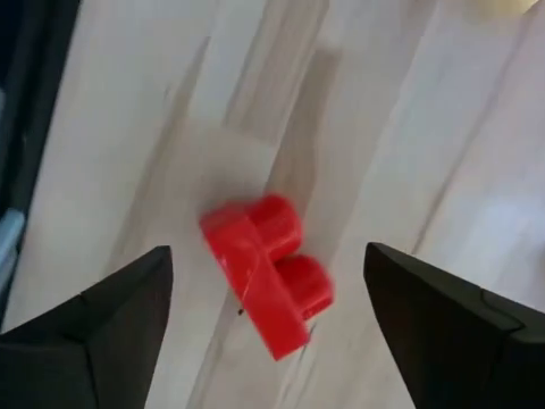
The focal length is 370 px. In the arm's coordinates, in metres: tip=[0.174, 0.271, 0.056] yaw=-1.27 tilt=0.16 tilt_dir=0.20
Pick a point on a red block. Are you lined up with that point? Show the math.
Red block: pixel (267, 276)
Going straight down, the gripper lands at: (268, 230)
Offset right in the image ≈ -0.001 m
Offset up in the image ≈ -0.016 m
Image right, in the arm's axes = (cos(yaw), sin(yaw)) = (cos(-1.27), sin(-1.27)) = (0.296, -0.955)
Image up, in the arm's axes = (-sin(yaw), cos(yaw)) = (0.955, 0.296)
Move = offset right × image right + offset up × image up = -0.001 × (0.296, -0.955) + (-0.016) × (0.955, 0.296) = (-0.016, -0.004) m
Target = tip + move = (0.174, 0.271) + (-0.016, -0.004) = (0.158, 0.267) m
Distance to move = √((-0.016)² + (-0.004)²) = 0.016 m
Lined up (within 0.02 m)? 0.016 < 0.02, so yes
